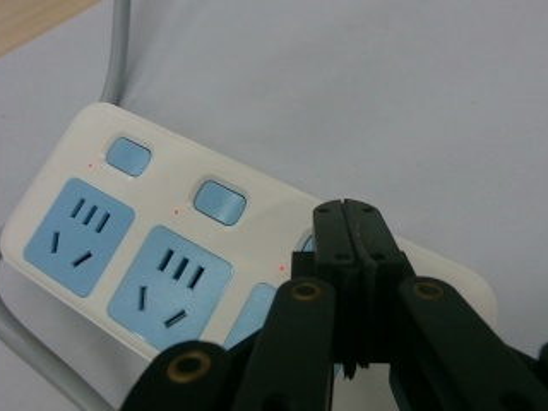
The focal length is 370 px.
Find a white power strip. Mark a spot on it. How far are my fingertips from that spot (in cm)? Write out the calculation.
Where the fingertips would meet: pixel (345, 230), depth ≈ 11.4 cm
White power strip: pixel (153, 230), depth ≈ 12.6 cm
Forward = object depth − fingertip depth = 12.6 − 11.4 = 1.2 cm
Right of the fingertips ≈ -6.4 cm
Down from the fingertips ≈ 0.1 cm
Total distance = √(forward² + right² + down²) = √(1.2² + (-6.4)² + 0.1²) = 6.5 cm
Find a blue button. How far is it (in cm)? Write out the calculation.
Pixel: (127, 156)
Opposite edges: (121, 170), (134, 144)
Apparent size = √((134 − 121)² + (170 − 144)²) = 29 px
True size ≈ 1.1 cm
Depth = focal length × true size ÷ apparent size = 370 × 1.1 ÷ 29 = 14.0 cm
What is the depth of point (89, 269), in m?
0.126
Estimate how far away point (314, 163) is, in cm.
15.6
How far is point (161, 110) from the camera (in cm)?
17.5
